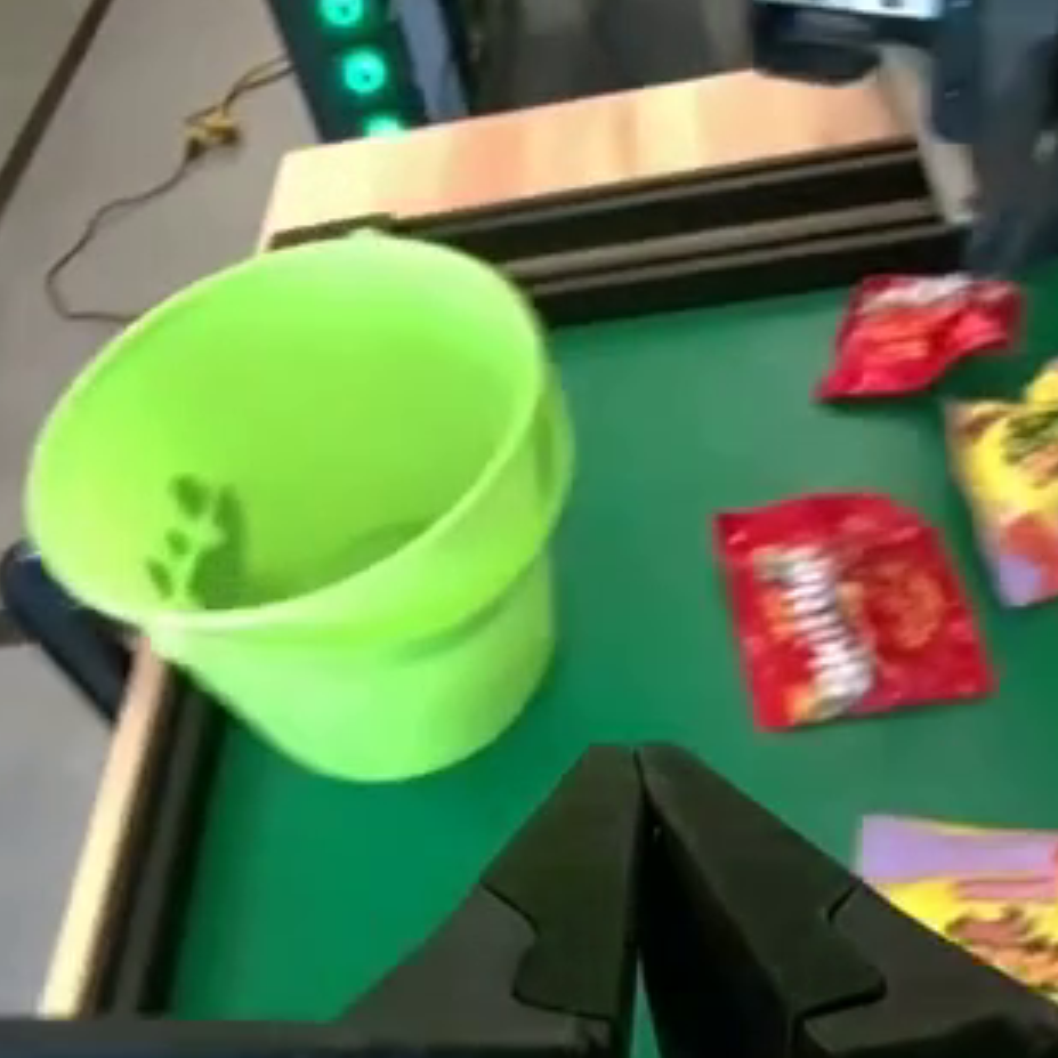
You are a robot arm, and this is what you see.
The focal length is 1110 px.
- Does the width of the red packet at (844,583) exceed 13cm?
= No
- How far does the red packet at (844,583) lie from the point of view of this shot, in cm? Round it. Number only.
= 36
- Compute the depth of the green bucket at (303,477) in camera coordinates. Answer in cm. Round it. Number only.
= 38
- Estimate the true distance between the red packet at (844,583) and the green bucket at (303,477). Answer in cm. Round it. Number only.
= 18
